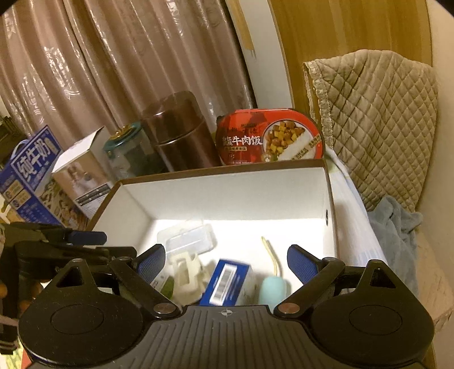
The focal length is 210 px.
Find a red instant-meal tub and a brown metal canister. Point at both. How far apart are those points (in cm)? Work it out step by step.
Red instant-meal tub: pixel (269, 140), depth ≈ 36.1 cm
Brown metal canister: pixel (177, 130), depth ≈ 33.6 cm
Offset in the image plane ≈ 15.8 cm
Depth offset = 36.1 - 33.6 = 2.5 cm
Distance = √(offset in the image plane² + depth offset²) = √(15.8² + 2.5²) = 16.0 cm
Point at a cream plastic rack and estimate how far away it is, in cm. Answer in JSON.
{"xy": [187, 274], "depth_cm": 27.4}
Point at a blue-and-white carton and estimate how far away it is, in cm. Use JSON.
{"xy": [227, 281], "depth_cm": 21.7}
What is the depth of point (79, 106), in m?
1.092
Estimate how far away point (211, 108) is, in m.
1.190
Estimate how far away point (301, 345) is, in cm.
4.1
